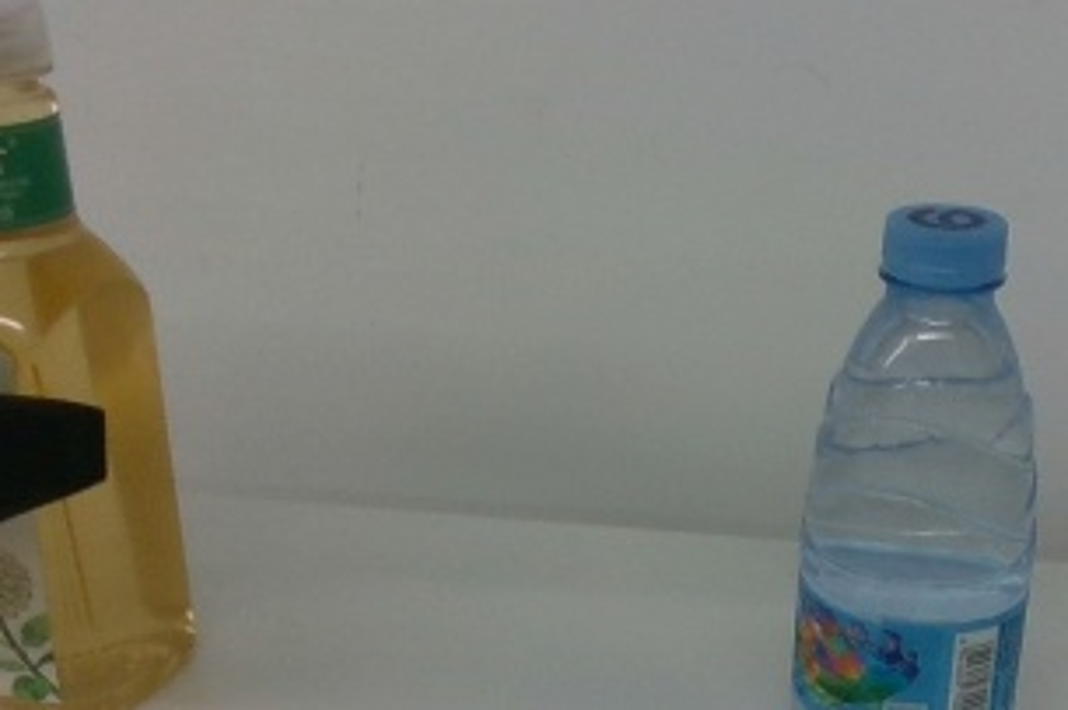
Suppose the frame were flipped horizontally; would the blue cap near (940,239) then be rightward of the bottle near (15,295)? Answer in JSON.
=> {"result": "no"}
To centre the blue cap near (940,239) in a zoomed-in view, which direction should the view window pan, left or right? Answer in JSON.
=> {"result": "right"}
